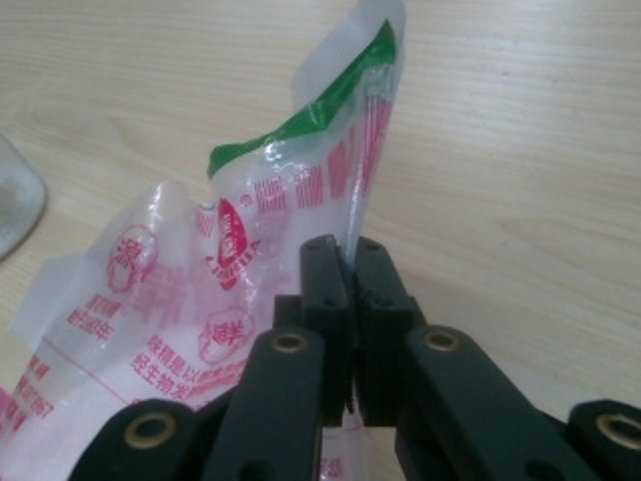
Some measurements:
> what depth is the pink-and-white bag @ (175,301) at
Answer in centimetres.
16.4 cm
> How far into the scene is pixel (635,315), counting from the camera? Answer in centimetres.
14.4 cm
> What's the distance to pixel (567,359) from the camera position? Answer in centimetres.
14.0 cm
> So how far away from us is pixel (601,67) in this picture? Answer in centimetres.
21.6 cm
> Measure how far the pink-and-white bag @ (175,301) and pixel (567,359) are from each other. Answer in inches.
5.3 in
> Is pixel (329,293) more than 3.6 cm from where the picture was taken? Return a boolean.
true
